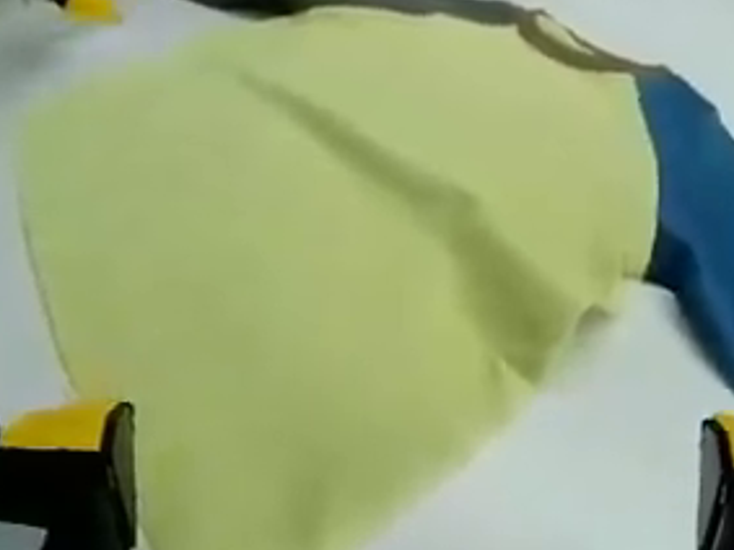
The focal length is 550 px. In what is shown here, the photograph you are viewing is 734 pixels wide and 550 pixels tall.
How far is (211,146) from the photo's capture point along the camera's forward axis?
0.985 feet

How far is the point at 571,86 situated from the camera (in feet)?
1.100

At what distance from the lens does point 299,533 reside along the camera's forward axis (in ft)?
0.527

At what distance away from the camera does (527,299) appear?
205 millimetres

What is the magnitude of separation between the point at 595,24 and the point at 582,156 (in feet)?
0.750

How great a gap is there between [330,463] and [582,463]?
0.085 m

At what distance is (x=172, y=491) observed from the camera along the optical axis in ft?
0.556

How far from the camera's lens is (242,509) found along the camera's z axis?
166mm

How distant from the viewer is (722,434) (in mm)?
91

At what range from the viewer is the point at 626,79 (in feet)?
1.103

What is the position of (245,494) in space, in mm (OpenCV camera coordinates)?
(-40, 74, 170)

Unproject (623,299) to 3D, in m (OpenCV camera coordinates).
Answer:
(0.109, 0.014, 0.219)

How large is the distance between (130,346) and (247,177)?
11.3 centimetres

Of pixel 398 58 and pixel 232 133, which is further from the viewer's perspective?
pixel 398 58

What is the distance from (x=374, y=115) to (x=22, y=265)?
0.217m

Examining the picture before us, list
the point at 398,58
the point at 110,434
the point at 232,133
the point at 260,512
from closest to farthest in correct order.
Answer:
the point at 110,434 < the point at 260,512 < the point at 232,133 < the point at 398,58

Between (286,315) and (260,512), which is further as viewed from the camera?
(286,315)

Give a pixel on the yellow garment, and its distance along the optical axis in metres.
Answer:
(325, 273), 0.234 metres
